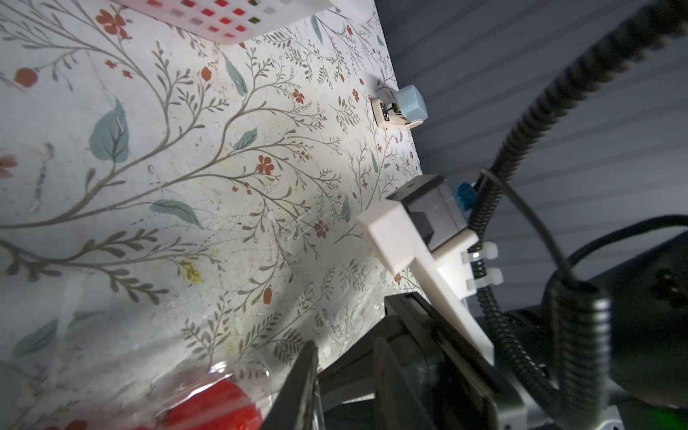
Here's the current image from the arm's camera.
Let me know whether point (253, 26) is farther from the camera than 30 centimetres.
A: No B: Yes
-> A
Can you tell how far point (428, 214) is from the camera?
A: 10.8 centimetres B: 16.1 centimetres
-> A
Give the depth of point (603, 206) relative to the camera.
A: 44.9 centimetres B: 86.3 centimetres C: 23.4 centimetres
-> A
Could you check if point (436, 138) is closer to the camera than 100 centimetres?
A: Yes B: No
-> A
